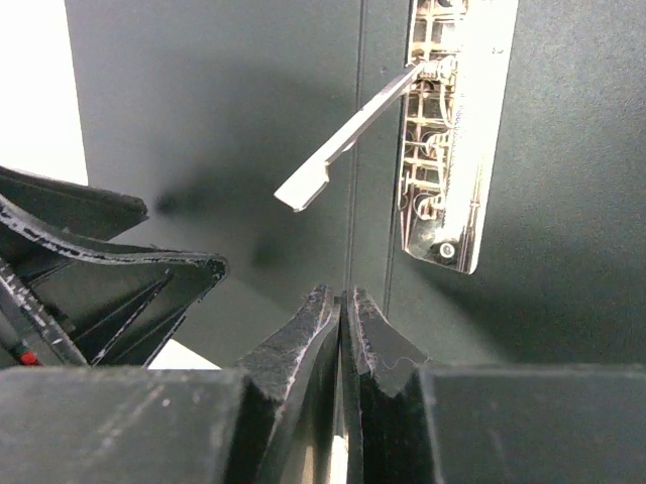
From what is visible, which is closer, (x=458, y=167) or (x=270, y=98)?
(x=458, y=167)

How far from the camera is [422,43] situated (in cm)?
14.7

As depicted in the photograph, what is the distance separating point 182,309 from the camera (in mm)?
209

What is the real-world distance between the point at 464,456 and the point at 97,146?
33.4cm

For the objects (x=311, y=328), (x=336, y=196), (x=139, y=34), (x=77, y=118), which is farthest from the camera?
(x=77, y=118)

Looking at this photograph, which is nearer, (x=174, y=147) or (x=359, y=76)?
(x=359, y=76)

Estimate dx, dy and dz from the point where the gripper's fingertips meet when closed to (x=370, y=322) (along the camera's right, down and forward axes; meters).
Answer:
(0.006, 0.001, -0.044)

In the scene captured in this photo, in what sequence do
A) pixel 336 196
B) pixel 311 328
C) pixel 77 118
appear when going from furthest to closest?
pixel 77 118
pixel 336 196
pixel 311 328

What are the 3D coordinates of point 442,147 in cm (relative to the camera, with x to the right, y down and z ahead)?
(4.2, -3.3, 15.0)

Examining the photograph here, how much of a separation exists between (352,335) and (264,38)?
14.5cm

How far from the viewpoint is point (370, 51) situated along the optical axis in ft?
0.529

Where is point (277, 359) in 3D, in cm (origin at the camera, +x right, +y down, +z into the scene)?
(-0.9, 2.2, 8.4)

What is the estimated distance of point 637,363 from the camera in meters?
0.128

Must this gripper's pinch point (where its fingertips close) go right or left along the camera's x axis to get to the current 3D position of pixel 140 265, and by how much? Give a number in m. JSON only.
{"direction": "left", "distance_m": 0.080}

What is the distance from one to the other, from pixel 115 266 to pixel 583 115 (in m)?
0.171

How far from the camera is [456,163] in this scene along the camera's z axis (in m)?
0.149

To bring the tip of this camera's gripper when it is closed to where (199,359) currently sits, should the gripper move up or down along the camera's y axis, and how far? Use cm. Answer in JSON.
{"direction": "down", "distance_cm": 5.8}

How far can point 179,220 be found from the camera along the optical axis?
26.5 cm

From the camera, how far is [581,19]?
0.118 metres

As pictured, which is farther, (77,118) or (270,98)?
(77,118)

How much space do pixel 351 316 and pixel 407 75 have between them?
0.080 meters

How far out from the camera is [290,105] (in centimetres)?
19.2

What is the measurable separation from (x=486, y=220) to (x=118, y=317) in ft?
0.484

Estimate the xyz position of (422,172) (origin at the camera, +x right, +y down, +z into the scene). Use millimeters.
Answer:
(37, -25, 158)

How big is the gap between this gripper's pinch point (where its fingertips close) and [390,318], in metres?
0.043

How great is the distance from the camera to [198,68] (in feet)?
0.734
